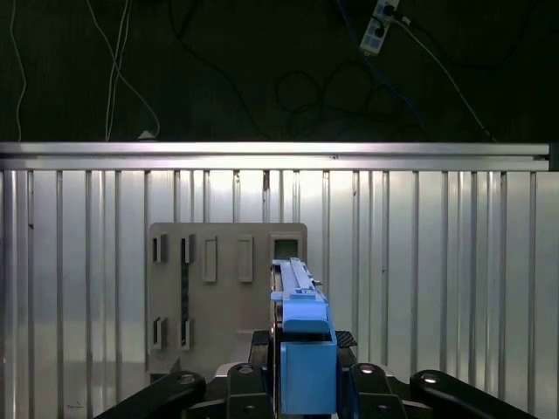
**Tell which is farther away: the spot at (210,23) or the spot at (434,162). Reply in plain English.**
the spot at (210,23)

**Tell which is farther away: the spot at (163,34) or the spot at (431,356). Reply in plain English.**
the spot at (163,34)

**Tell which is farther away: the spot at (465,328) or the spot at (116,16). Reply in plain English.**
the spot at (116,16)

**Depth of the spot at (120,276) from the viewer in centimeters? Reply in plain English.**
About 46.6 cm from the camera.

